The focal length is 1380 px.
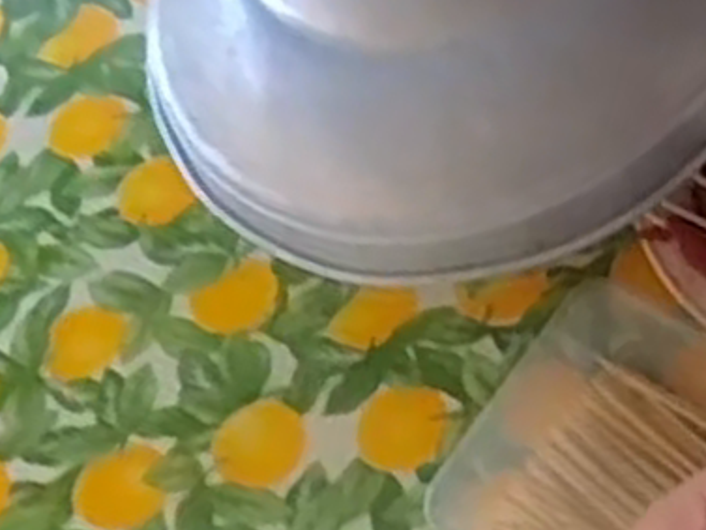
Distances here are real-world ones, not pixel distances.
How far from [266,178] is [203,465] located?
16.0cm

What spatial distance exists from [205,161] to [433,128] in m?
0.133

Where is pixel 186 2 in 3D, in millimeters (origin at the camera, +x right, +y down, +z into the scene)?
(-83, -134, 722)

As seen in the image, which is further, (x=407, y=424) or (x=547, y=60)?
(x=407, y=424)

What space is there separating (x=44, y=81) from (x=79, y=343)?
0.635 feet

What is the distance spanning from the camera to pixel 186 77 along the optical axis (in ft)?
2.329

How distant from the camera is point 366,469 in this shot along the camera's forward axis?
713 mm

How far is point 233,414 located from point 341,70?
0.667ft

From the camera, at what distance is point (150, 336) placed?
0.782 m

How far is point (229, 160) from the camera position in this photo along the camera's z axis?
690 millimetres

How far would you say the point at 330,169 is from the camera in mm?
659

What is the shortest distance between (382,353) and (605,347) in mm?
121

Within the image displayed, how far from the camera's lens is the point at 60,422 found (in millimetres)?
768

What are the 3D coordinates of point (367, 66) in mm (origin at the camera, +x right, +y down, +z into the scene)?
(8, -92, 644)

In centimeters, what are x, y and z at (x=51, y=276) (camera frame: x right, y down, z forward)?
(-16.6, 0.5, 82.0)

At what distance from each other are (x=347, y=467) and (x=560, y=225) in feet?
0.575

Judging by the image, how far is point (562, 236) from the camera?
634 mm

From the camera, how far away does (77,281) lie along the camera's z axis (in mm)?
811

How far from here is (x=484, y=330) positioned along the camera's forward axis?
746 mm
